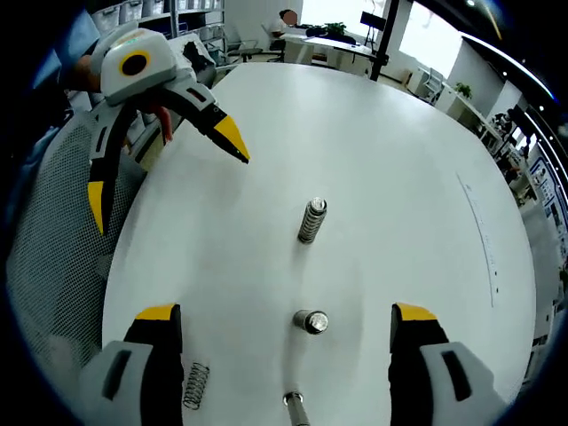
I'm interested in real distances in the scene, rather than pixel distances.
<question>Let me check the distance from the spot at (163, 122) to the spot at (411, 256).</question>
<answer>It's about 34.1 cm.</answer>
<question>What is the Euclidean distance between the spot at (352, 141) and the spot at (157, 259)?</question>
<answer>It's about 30.7 cm.</answer>
<question>The spot at (307, 296) — depth?</question>
<answer>The camera is 15.5 cm from the spot at (307, 296).</answer>
<question>Please tell me the depth of the spot at (411, 256) as seen from the camera.</question>
<answer>It's about 18.0 cm away.</answer>
<question>Depth of the spot at (157, 259) from the viewer?</question>
<answer>Roughly 15.5 cm from the viewpoint.</answer>
<question>Guess how far the spot at (163, 122) is from the lens.</question>
<answer>Somewhere near 17.5 cm.</answer>
<question>Is the spot at (281, 235) more distant from the camera than 9.4 cm? Write 1 for yes and 0 for no.</question>
<answer>1</answer>
<question>Say how far the spot at (316, 315) is from the spot at (281, 235).</question>
<answer>The distance is about 9.6 cm.</answer>
